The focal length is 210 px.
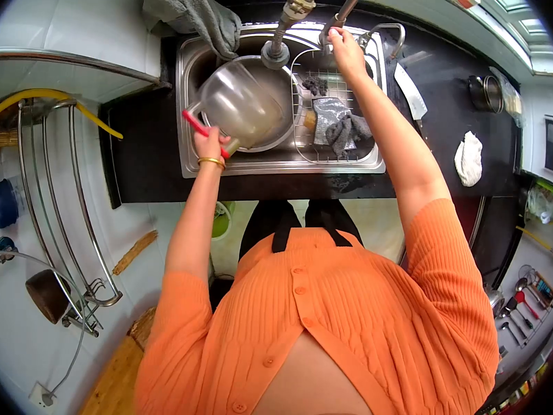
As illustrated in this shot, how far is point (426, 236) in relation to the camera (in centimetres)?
20.5

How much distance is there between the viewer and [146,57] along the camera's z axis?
13.20 inches

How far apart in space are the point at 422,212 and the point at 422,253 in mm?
57

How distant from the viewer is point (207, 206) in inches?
15.89

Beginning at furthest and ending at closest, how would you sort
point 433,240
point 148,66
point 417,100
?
point 417,100 → point 148,66 → point 433,240

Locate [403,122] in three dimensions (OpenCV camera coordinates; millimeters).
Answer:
(195, -127, 262)

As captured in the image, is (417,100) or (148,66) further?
(417,100)

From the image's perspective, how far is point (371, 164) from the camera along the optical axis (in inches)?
21.20

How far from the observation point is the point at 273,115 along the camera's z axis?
55.7 centimetres

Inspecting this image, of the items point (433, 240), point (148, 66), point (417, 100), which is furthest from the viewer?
point (417, 100)

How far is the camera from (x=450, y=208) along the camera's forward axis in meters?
0.204

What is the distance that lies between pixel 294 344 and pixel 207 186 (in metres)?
0.327

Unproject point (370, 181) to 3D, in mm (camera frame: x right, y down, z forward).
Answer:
(267, -72, 557)

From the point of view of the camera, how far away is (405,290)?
205 millimetres

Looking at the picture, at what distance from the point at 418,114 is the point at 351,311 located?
1.862ft

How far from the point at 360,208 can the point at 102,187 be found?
1.416 meters

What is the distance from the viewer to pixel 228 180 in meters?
0.694

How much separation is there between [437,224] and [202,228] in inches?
14.94

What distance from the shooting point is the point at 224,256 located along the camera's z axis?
1.530 meters

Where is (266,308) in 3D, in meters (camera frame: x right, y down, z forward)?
(-0.011, 0.119, 0.230)

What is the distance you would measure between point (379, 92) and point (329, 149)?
0.349 metres
